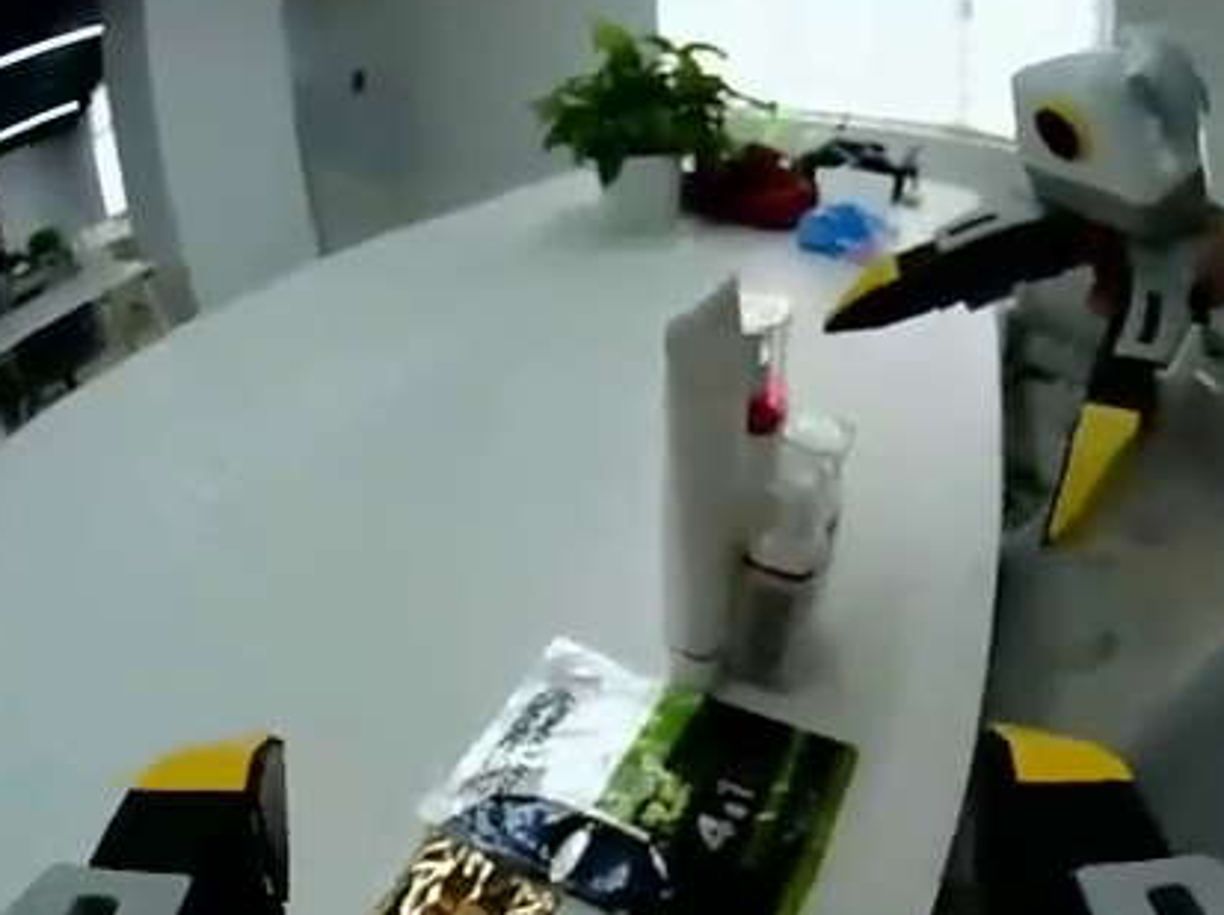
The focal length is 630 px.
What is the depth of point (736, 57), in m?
1.922
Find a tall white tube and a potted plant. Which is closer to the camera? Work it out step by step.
Tall white tube: at (706, 350), depth ≈ 18.6 cm
Potted plant: at (647, 114), depth ≈ 86.4 cm
Depths: 18.6 < 86.4
Answer: tall white tube
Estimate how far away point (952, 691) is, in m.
0.263
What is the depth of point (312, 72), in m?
2.504
